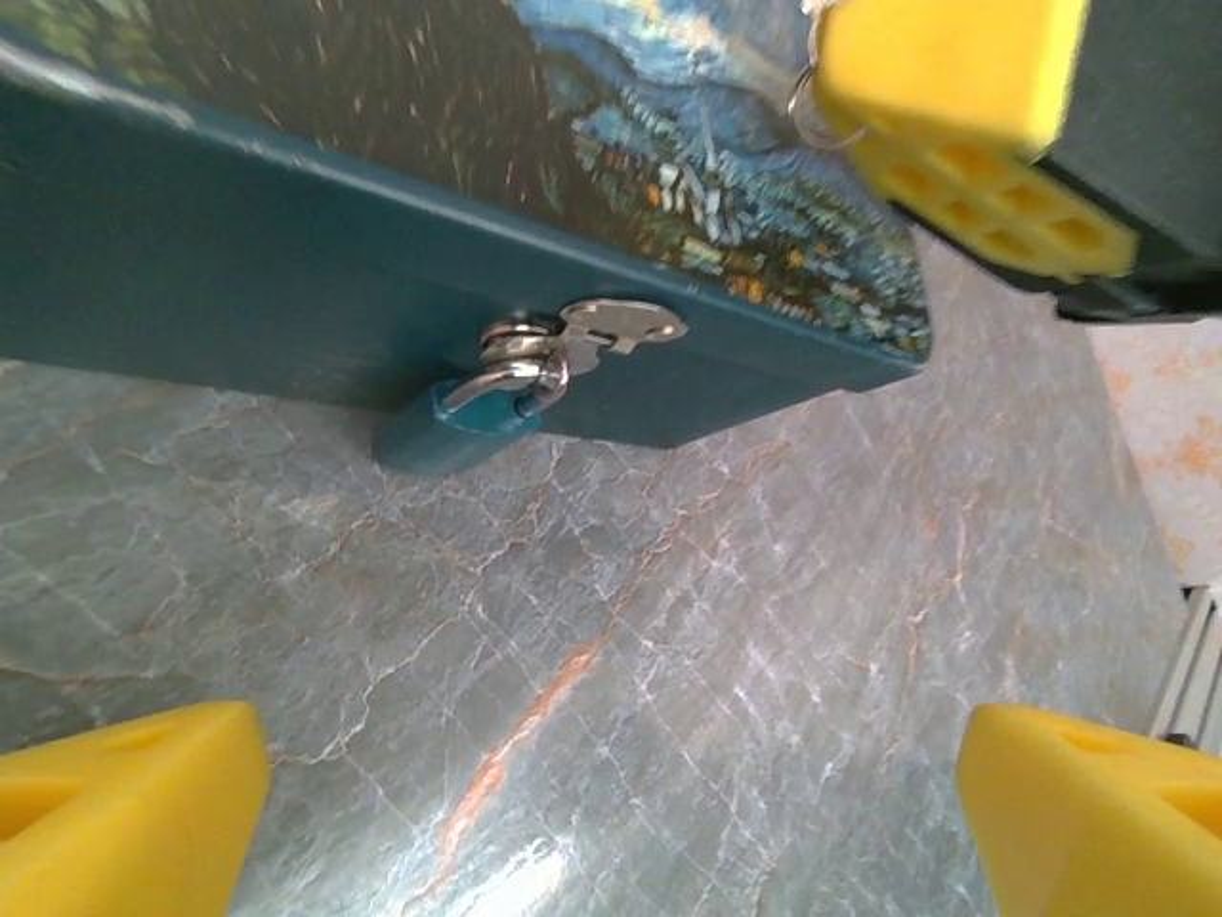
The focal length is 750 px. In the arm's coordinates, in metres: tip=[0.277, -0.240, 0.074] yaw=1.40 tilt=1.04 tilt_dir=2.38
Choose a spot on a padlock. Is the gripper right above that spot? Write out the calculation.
Padlock: pixel (461, 426)
Spot straight below the gripper: (377, 737)
Gap right in the picture ≈ -0.002 m
Gap up in the picture ≈ 0.052 m
Picture right, in the arm's axes = (cos(yaw), sin(yaw)) = (cos(1.40), sin(1.40)) = (0.170, 0.985)
Picture up, in the arm's axes = (-sin(yaw), cos(yaw)) = (-0.985, 0.170)
Move = gap right × picture right + gap up × picture up = -0.002 × (0.170, 0.985) + 0.052 × (-0.985, 0.170) = (-0.052, 0.007) m
Goal = tip + move = (0.277, -0.240) + (-0.052, 0.007) = (0.225, -0.233) m
Length of the move = √((-0.052)² + 0.007²) = 0.052 m
Lined up (within 0.02 m)? 0.052 ≥ 0.02, so no
